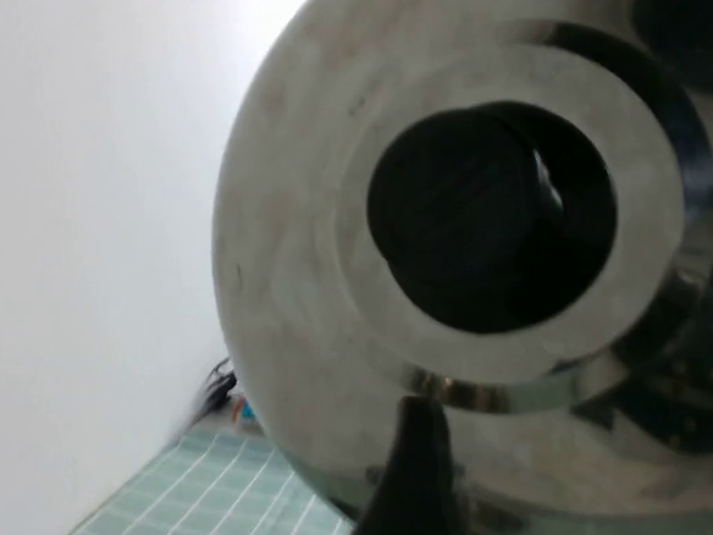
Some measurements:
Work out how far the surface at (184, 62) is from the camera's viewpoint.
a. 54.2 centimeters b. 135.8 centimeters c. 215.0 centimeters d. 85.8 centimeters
d
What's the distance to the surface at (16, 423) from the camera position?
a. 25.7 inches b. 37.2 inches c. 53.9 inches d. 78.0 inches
a
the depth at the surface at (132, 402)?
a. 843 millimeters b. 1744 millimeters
a
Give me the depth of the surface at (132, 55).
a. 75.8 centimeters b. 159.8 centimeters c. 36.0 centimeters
a
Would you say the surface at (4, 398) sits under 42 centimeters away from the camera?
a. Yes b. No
b
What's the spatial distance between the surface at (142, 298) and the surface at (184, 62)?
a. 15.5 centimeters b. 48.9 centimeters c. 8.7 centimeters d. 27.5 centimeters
d
